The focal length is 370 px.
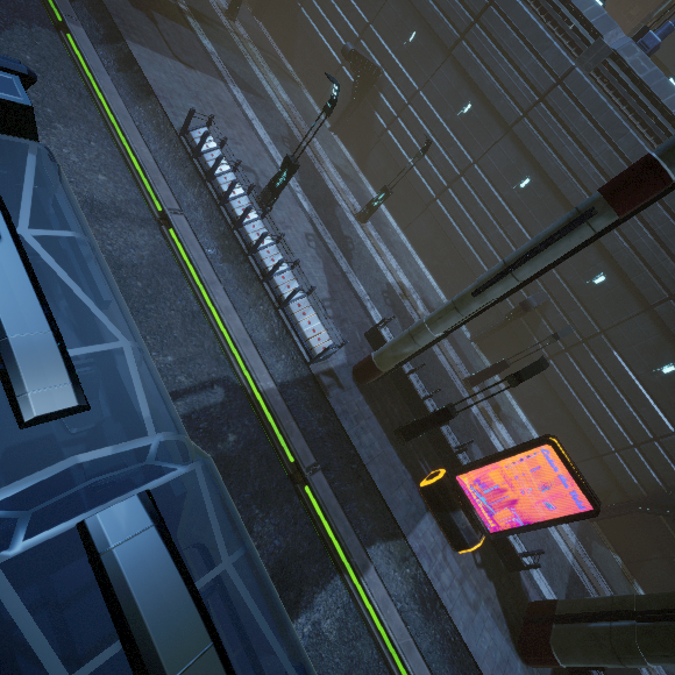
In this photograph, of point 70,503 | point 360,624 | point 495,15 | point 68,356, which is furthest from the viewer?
point 495,15

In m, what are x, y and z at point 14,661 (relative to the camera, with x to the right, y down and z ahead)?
(-3.55, 3.57, 4.00)

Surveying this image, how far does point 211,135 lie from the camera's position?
15331 millimetres

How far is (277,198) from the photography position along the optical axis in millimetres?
16031

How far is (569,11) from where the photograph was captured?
62.6 feet

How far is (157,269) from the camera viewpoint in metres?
12.4

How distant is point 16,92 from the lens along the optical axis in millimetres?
5171

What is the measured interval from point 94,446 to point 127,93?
1654 centimetres

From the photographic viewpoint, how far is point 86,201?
12.0m

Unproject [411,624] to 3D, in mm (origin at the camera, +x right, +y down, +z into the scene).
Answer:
(2244, 8724, 11055)

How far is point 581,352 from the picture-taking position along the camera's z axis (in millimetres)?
20428

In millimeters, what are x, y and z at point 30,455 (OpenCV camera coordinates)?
(-4005, 1548, 4832)

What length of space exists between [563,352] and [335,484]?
646 inches

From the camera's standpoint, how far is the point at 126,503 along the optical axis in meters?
3.23

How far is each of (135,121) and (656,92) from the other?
76.3 ft

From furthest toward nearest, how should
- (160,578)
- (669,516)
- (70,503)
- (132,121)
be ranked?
(669,516) > (132,121) > (70,503) > (160,578)

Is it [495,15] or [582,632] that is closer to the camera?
[582,632]

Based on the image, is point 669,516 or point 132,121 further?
point 669,516

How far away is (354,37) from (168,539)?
103ft

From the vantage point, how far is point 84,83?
14874 mm

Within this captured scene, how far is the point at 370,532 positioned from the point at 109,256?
11856mm

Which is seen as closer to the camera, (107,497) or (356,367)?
(107,497)

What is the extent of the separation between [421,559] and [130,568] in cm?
1093
